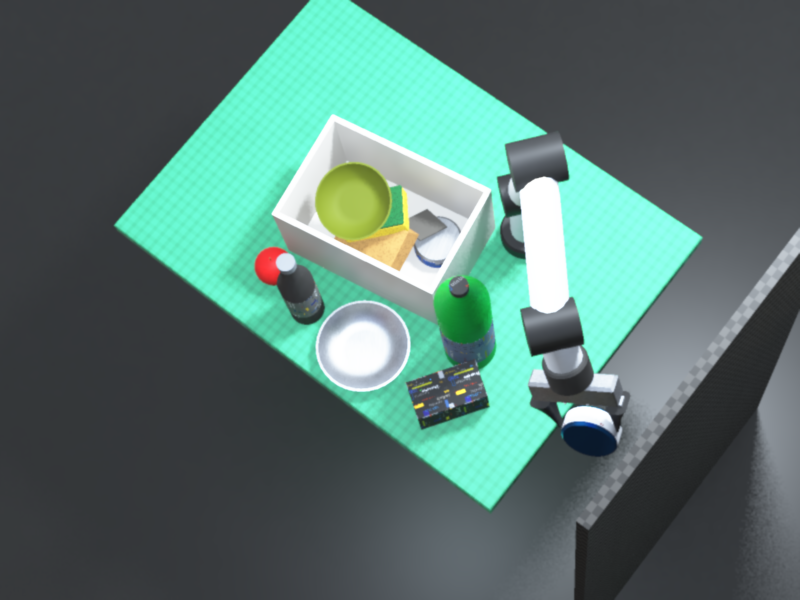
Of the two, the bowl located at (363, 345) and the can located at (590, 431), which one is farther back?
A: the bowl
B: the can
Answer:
A: the bowl
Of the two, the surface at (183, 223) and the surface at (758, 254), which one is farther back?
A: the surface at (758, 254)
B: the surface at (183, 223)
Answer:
A: the surface at (758, 254)
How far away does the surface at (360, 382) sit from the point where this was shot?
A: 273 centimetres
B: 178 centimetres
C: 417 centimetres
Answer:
A: 273 centimetres
